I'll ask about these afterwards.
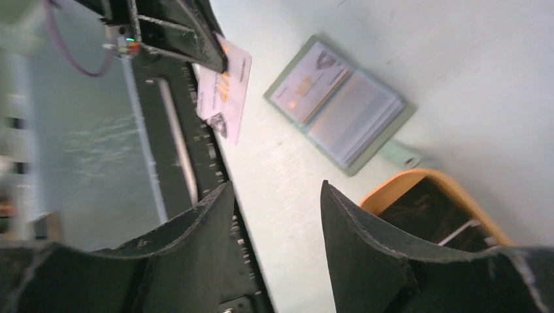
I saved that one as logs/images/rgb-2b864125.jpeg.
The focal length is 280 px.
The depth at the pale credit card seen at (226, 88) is 0.22 m.
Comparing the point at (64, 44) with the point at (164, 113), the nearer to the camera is the point at (164, 113).
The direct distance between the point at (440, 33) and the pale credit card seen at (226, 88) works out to 0.24 m.
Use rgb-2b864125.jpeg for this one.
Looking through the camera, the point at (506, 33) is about 0.27 m away.
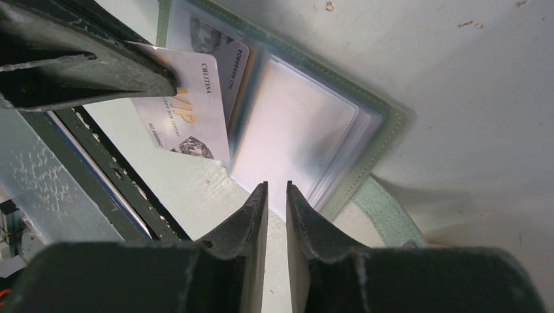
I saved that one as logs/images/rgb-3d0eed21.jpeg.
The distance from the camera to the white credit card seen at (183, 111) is 0.16 m.
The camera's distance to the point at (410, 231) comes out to 0.14 m.
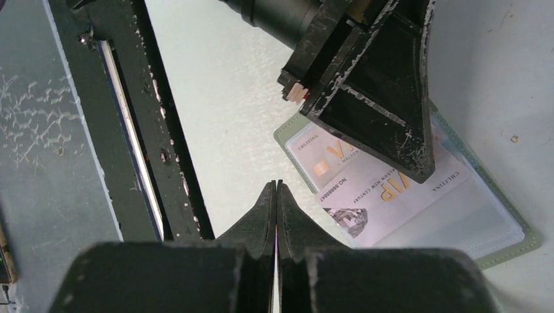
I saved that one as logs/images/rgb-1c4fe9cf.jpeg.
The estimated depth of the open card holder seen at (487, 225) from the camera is 0.17 m.
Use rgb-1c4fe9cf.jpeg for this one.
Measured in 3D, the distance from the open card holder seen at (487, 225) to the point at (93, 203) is 0.40 m.
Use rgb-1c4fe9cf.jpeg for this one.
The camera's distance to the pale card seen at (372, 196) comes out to 0.20 m.
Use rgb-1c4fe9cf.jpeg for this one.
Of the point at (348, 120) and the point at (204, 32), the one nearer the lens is the point at (348, 120).
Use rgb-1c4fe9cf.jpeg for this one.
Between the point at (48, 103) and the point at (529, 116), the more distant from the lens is the point at (48, 103).
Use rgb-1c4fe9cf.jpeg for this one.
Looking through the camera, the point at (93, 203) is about 0.34 m away.
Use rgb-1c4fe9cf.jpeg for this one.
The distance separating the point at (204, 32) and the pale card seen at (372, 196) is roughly 0.19 m.
